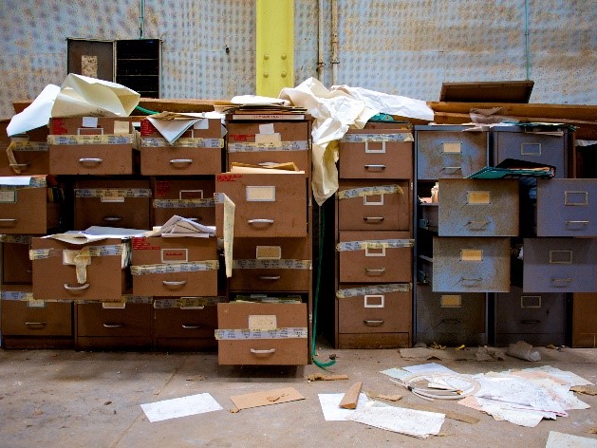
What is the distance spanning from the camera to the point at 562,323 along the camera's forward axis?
300 centimetres

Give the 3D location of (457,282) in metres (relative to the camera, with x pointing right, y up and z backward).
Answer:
(0.86, -0.32, -2.54)

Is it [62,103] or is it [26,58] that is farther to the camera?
[26,58]

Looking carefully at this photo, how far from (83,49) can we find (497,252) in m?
3.52

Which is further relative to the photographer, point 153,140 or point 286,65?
point 286,65

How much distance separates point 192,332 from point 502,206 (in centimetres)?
192

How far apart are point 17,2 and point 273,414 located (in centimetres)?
389

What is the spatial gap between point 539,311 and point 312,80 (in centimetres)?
207

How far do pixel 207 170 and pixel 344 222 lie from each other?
0.89m

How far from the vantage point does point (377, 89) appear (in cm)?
390

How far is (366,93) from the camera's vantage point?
10.6 feet

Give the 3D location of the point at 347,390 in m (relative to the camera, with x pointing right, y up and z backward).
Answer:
(0.23, -0.78, -2.22)

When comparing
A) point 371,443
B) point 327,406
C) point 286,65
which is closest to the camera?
point 371,443

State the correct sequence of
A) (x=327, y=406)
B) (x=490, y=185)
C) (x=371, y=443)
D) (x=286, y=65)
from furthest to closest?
(x=286, y=65) > (x=490, y=185) > (x=327, y=406) > (x=371, y=443)

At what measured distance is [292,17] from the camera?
12.2ft

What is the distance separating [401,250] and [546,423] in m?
1.27

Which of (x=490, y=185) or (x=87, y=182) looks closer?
(x=490, y=185)

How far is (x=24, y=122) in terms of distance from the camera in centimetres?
274

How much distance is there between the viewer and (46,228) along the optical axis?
108 inches

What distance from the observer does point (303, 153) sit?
2.57 metres

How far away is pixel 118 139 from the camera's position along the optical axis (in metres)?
2.67

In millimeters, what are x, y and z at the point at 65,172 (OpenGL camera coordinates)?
(-1292, 288, -2668)

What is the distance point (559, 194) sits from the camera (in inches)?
95.2
